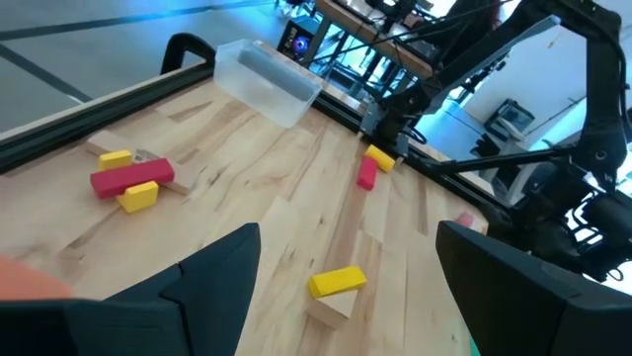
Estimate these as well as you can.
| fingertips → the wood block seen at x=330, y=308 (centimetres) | 25 |
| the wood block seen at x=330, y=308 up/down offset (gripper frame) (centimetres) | down: 18 |
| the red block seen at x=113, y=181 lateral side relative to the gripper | left |
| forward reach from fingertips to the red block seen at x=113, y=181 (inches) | 8 |
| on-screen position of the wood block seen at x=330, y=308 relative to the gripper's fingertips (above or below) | below |
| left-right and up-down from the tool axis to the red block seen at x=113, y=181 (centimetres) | left: 22; down: 5 |
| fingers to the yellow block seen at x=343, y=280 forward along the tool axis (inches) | 9 |
